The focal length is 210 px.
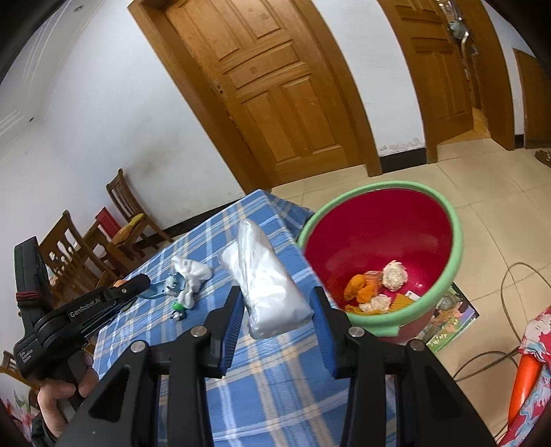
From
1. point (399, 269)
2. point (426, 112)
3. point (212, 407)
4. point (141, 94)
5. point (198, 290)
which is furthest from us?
point (141, 94)

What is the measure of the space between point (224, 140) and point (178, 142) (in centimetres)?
36.6

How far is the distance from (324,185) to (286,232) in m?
1.22

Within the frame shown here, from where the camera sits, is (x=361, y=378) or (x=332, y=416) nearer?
(x=361, y=378)

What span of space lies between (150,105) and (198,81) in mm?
387

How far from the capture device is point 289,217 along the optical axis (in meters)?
0.55

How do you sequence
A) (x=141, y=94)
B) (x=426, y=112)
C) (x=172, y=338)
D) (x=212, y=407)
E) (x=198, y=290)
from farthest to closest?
(x=141, y=94), (x=426, y=112), (x=198, y=290), (x=172, y=338), (x=212, y=407)

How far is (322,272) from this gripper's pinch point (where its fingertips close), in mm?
260

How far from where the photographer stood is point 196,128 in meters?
1.22

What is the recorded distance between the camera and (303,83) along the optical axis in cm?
110.3

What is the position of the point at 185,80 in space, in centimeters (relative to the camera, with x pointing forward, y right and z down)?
(96.7, -57.7, -101.1)

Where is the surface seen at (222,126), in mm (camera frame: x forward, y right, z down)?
(1270, -363, -771)

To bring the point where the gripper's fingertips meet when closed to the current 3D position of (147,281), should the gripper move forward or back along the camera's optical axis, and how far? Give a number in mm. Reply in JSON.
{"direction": "forward", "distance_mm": 73}

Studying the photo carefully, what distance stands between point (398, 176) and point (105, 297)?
1451 millimetres

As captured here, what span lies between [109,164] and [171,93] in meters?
1.03

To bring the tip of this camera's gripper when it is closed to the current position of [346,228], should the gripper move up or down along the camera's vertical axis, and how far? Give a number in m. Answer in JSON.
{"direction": "up", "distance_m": 0.057}

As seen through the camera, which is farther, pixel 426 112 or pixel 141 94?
pixel 141 94

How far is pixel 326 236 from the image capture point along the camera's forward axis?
1.214 ft

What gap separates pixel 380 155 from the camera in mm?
1162

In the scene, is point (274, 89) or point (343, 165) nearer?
point (274, 89)

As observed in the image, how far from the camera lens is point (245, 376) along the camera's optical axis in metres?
0.19

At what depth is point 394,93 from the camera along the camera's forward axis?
2.795 ft

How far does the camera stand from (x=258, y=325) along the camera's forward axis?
0.10 m

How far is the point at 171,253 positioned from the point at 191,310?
0.23m

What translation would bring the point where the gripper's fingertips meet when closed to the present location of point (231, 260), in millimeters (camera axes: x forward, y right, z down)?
(5, -30, -23)

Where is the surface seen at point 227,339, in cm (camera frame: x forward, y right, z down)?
(7.6, -1.9, 4.0)

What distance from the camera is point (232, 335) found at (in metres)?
0.08
